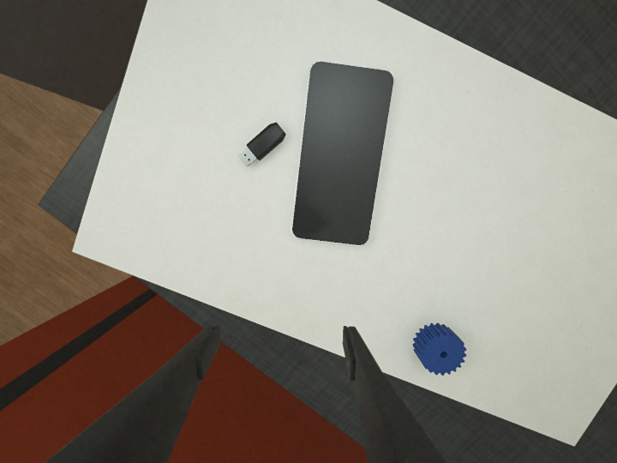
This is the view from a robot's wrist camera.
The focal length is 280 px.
the gear at x=439, y=349 depth from viewpoint: 0.270 metres
depth to the phone at x=341, y=152: 0.252 metres
3D distance between the phone at x=341, y=152 and the gear at x=439, y=349: 0.208 metres
estimated depth of the plug at x=262, y=144: 0.248 metres
the point at x=562, y=300 or the point at x=41, y=277 nearer camera: the point at x=562, y=300
the plug at x=262, y=144–the point at x=495, y=333 distance: 0.301 metres
measured depth of the point at x=504, y=112: 0.256 metres
